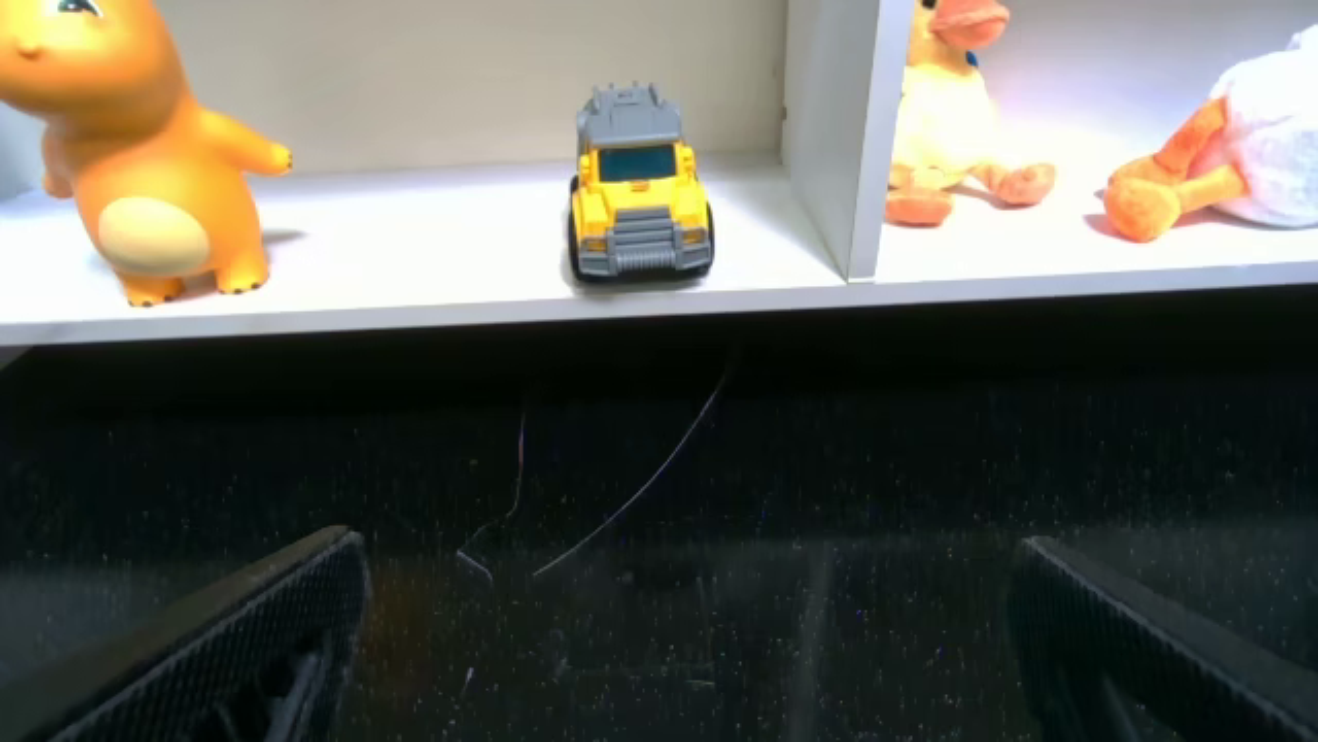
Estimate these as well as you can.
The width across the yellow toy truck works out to 5.4 cm.
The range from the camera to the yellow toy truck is 27.1 cm.
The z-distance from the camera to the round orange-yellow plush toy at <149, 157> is 27.5 cm.
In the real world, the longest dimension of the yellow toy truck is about 8.5 cm.
